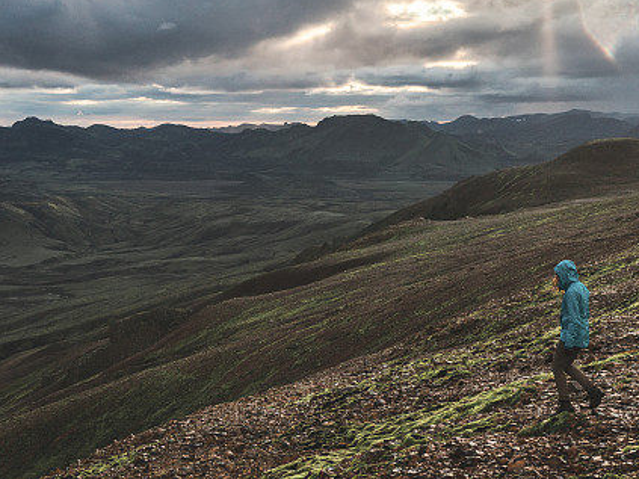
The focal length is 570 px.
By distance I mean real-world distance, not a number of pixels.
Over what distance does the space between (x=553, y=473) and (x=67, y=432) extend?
45455 mm

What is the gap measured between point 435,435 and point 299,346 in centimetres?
2876

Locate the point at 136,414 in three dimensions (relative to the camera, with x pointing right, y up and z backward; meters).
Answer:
(-13.65, -13.45, -47.76)

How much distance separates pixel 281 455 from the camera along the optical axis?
20.3 metres

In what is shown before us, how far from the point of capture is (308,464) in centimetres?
1832

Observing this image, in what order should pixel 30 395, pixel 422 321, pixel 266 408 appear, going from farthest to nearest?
pixel 30 395 > pixel 422 321 > pixel 266 408

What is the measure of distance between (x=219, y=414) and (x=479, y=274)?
2635 centimetres

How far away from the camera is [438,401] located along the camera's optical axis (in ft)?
68.0

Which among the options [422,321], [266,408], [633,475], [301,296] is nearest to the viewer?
[633,475]

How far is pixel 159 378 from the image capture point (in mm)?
51805

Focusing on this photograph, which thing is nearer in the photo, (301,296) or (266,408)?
(266,408)

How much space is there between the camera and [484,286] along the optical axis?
139 ft

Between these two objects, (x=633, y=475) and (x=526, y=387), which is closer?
(x=633, y=475)

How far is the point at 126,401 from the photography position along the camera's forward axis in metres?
50.3

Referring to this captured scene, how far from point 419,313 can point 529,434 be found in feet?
89.5

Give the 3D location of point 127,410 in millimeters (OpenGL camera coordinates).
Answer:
(-14664, -13380, -48906)

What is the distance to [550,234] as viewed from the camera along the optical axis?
5956cm

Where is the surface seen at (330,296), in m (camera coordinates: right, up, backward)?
(1.45, -5.92, -60.07)

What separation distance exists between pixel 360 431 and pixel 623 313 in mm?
13772

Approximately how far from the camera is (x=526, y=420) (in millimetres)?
15789

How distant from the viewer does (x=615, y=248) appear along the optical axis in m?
43.0

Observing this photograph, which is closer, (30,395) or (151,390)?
(151,390)

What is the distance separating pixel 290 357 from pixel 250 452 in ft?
74.5
